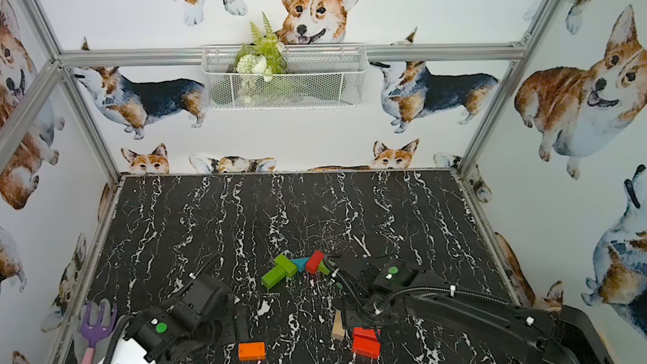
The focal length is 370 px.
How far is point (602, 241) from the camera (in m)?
0.77
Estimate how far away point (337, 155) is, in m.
1.25
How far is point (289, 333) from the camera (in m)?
0.90
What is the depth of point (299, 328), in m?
0.90
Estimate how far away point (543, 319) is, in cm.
45.9
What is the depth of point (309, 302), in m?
0.95
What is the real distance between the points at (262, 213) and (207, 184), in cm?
22.0
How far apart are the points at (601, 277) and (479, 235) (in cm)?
32.9
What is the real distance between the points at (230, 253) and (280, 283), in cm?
17.3
